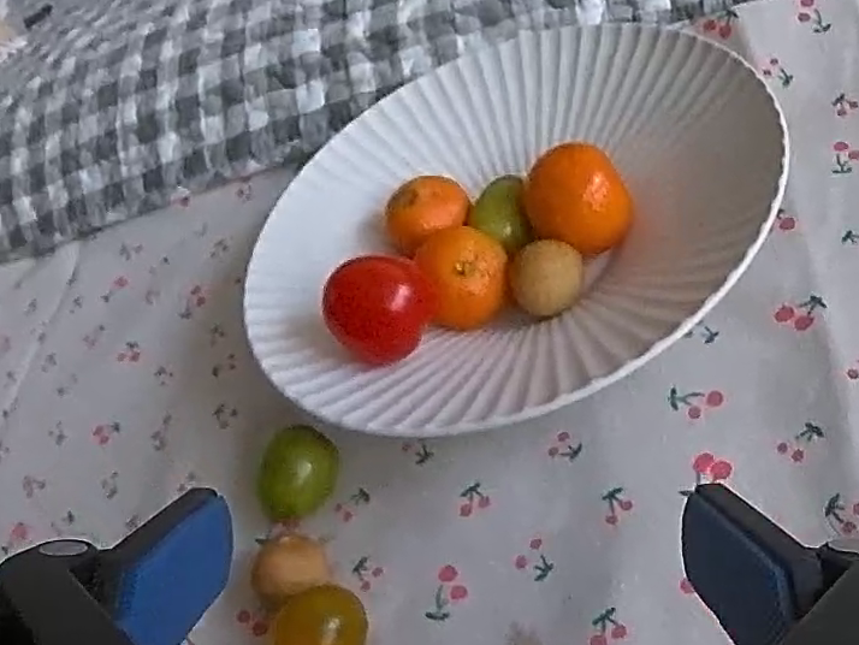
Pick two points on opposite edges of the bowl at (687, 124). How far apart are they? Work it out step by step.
Real size ~ 20.8 cm
Opposite edges: (263, 368), (769, 92)
Apparent size = sqrt((769 - 263)**2 + (368 - 92)**2) = 576 px
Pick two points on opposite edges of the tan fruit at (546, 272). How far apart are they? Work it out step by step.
Real size ~ 2.7 cm
Opposite edges: (546, 240), (546, 317)
Apparent size = 317 - 240 = 77 px
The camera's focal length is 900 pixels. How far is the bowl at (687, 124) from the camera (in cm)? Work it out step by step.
Distance = focal length * real size / apparent size = 900 * 20.8 / 576 = 32.5 cm
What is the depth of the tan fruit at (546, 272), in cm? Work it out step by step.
Distance = focal length * real size / apparent size = 900 * 2.7 / 77 = 31.6 cm
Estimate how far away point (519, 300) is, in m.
0.321
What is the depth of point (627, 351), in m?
0.258
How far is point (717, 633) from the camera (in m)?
0.225
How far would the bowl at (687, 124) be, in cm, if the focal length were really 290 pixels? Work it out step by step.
Distance = focal length * real size / apparent size = 290 * 20.8 / 576 = 10.5 cm
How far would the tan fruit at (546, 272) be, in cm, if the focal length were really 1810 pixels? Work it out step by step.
Distance = focal length * real size / apparent size = 1810 * 2.7 / 77 = 63.5 cm
